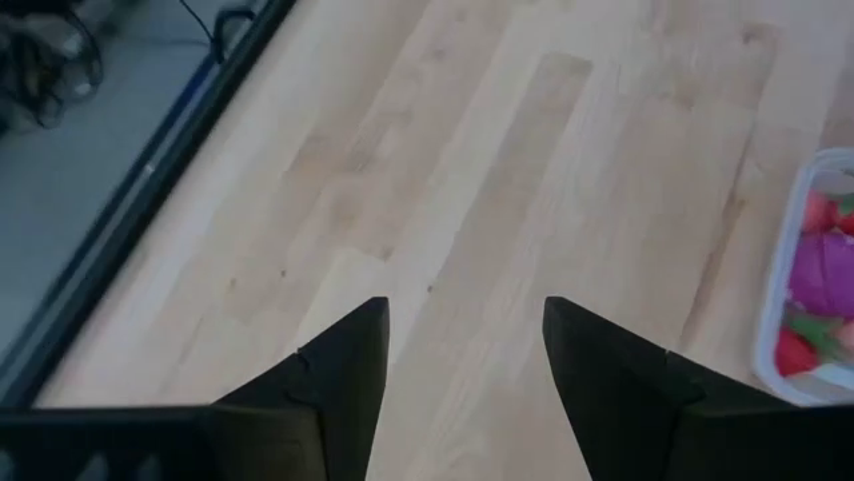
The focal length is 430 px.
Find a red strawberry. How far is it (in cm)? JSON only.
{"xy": [795, 358], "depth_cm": 29.2}
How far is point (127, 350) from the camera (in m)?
0.403
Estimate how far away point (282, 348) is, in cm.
37.4
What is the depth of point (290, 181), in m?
0.426
